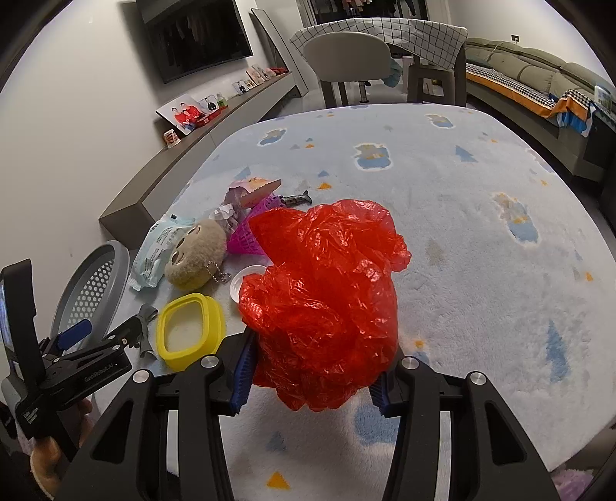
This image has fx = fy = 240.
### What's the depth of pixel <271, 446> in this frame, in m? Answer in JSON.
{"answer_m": 0.12}

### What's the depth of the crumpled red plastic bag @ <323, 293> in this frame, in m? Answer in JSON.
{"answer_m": 0.08}

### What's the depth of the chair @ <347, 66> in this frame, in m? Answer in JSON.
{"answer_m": 0.69}

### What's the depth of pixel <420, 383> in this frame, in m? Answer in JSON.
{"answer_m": 0.06}

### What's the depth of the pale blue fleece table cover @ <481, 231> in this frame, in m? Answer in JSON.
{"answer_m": 0.19}

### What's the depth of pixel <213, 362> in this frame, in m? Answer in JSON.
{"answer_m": 0.07}

